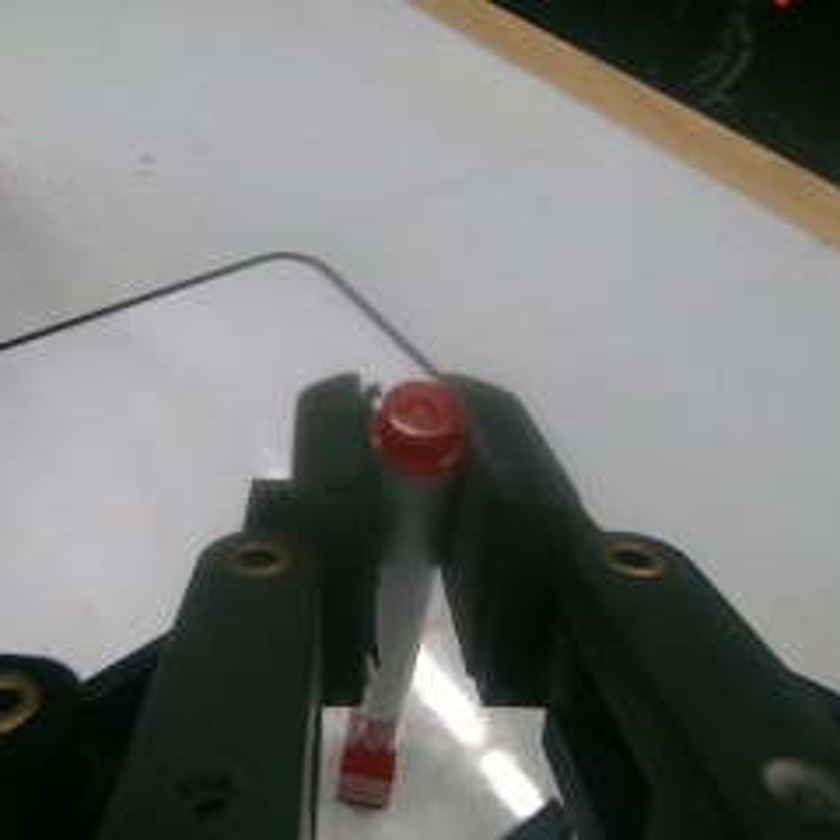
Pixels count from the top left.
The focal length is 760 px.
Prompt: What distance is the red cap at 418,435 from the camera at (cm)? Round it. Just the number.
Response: 9

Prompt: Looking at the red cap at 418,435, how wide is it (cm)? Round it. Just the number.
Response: 1

